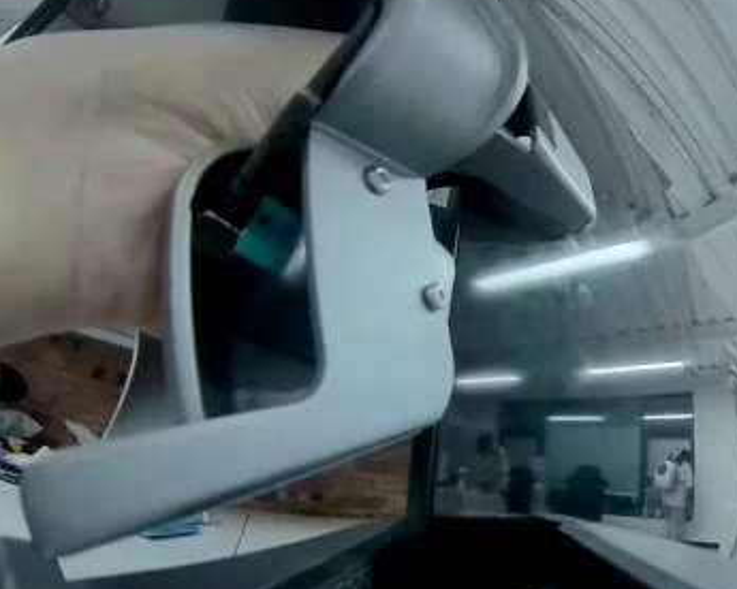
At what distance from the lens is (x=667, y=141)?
129.3 centimetres

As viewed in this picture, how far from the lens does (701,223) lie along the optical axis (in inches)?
56.62

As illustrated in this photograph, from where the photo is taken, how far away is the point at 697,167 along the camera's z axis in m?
1.29

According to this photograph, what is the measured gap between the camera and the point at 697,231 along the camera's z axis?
4.793ft
